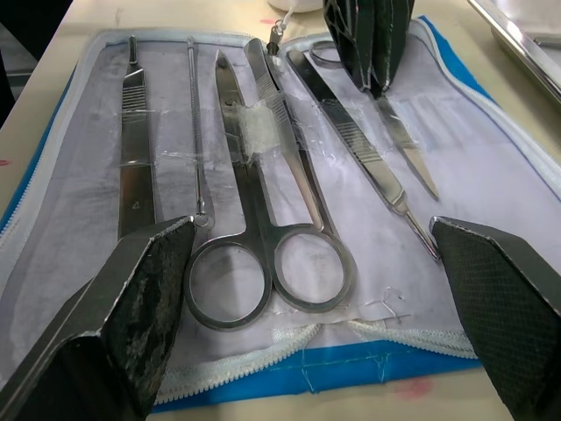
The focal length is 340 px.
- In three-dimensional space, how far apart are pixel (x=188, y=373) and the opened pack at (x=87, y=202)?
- approximately 6.0 centimeters
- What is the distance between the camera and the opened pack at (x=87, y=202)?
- approximately 10.4 centimeters
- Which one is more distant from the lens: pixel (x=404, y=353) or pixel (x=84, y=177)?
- pixel (x=84, y=177)
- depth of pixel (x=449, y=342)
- approximately 8.5 centimeters
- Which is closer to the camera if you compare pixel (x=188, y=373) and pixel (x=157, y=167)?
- pixel (x=188, y=373)
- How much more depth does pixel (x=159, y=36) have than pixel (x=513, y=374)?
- approximately 10.0 centimeters
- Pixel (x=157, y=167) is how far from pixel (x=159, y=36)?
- approximately 8.7 centimeters
